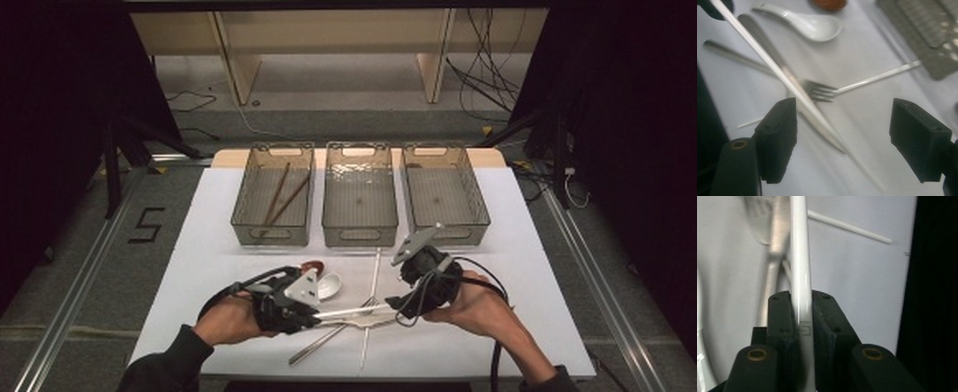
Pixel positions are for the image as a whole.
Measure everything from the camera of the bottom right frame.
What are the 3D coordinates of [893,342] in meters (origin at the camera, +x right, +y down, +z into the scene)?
(0.044, 0.033, 0.189)

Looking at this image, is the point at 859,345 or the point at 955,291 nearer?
the point at 859,345

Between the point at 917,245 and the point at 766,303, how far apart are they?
143mm

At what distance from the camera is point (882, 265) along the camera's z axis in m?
0.200

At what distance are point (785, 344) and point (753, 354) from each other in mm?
10

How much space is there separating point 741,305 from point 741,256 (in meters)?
0.037

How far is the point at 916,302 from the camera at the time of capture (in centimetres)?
22.1

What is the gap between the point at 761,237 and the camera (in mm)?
190

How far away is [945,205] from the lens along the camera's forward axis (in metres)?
0.265

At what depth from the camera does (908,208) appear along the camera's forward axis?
0.212 m

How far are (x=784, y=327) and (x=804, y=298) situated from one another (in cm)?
2.4

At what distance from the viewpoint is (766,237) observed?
0.190 m

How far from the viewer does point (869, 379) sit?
0.063 metres

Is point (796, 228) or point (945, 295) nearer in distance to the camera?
point (796, 228)

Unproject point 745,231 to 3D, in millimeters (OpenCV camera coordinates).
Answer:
(-62, -48, 191)

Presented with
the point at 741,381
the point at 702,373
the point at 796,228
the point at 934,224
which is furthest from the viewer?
the point at 934,224

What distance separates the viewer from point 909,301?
21.3 cm
